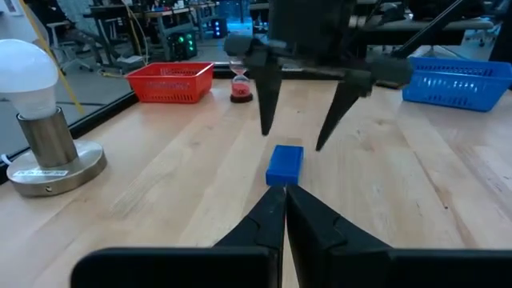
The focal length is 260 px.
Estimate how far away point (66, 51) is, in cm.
384.5
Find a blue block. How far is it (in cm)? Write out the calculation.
Location: (283, 170)
Endpoints: (269, 164), (300, 167)
Size in the image = sqrt((300 - 269)^2 + (167 - 164)^2) = 31 px
True size ≈ 3.5 cm
Distance from the camera = focal length * true size / size in the image = 260 * 3.5 / 31 = 29.4 cm
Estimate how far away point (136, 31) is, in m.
3.838
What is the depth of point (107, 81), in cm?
353.4
